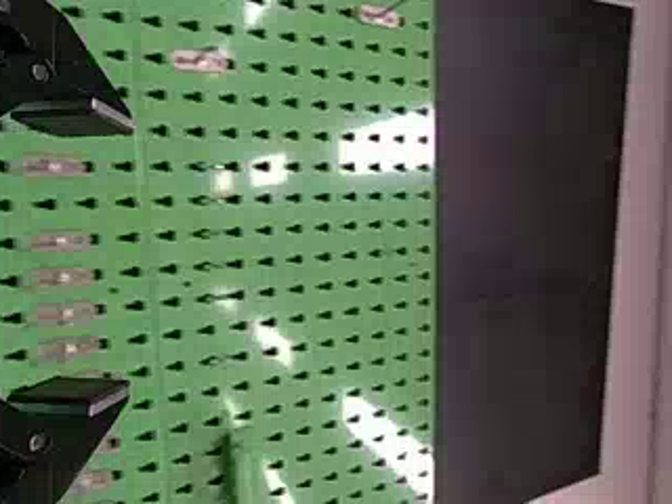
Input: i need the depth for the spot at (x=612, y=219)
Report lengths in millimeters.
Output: 1135 mm.
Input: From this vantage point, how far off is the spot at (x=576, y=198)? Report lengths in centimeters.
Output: 107.6 cm.
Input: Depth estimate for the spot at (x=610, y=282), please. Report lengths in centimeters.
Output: 116.2 cm.
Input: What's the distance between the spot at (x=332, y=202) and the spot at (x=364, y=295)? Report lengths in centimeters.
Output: 17.2 cm.
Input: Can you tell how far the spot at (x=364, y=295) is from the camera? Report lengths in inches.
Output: 31.4 in.
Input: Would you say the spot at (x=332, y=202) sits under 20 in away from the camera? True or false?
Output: False.
